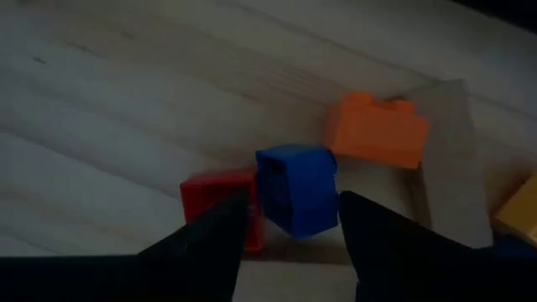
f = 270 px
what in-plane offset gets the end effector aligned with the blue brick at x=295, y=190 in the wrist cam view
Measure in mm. 1 mm left and 7 mm up
